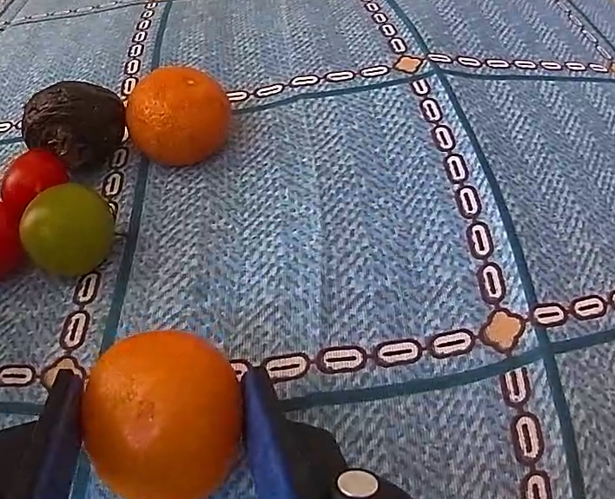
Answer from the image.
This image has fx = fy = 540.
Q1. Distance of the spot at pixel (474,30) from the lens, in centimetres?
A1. Approximately 24.9 centimetres.

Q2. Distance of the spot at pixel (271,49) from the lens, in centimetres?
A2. Approximately 24.5 centimetres.

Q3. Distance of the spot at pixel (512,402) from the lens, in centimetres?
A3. Approximately 13.1 centimetres.

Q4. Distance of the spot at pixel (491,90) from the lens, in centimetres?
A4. Approximately 21.7 centimetres.

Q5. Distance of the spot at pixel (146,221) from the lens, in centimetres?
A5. Approximately 17.6 centimetres.

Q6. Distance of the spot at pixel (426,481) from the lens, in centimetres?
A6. Approximately 11.9 centimetres.

